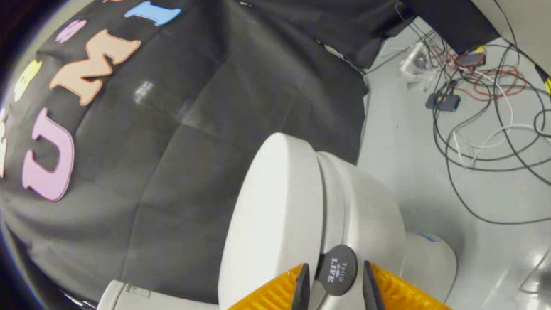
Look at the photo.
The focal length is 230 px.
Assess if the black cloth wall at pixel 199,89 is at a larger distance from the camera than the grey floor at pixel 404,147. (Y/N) Y
